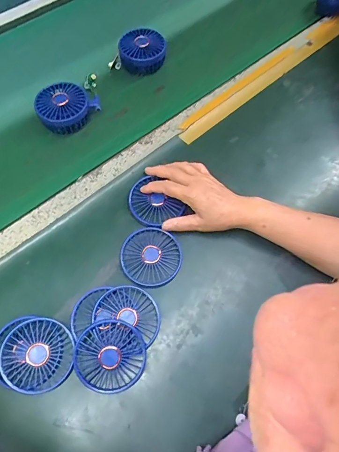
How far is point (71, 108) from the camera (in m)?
0.56
